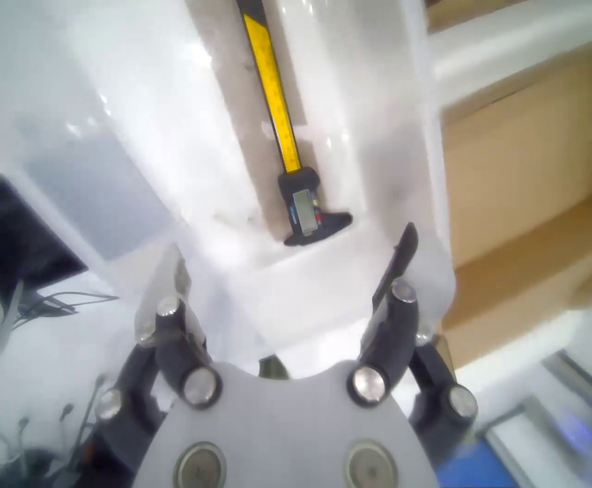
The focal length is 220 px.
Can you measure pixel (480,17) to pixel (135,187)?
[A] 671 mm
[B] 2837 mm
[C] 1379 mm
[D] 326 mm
[D]
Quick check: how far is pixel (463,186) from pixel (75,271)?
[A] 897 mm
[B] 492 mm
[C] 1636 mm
[A]
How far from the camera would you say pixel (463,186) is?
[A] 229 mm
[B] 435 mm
[A]
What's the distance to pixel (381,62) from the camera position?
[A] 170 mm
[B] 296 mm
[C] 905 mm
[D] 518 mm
[A]
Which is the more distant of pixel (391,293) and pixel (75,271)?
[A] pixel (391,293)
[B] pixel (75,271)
[B]
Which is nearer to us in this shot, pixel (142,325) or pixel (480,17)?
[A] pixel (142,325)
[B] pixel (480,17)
[A]
